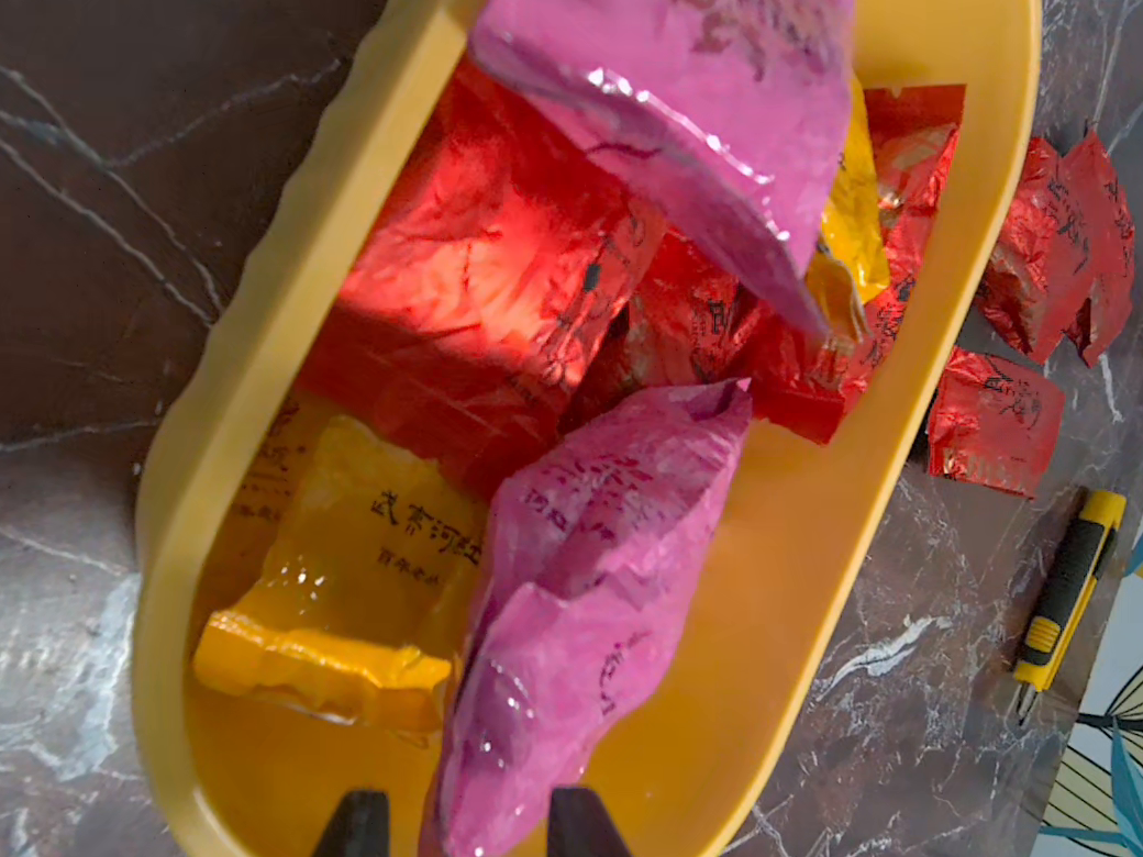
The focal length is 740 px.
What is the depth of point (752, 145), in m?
0.092
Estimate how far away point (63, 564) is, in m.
0.146
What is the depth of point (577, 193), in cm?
12.5
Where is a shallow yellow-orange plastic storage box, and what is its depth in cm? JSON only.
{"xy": [816, 507], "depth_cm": 19.8}
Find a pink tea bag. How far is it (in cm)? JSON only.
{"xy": [603, 521], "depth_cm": 10.7}
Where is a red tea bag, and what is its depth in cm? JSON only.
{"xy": [999, 407], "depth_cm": 32.7}
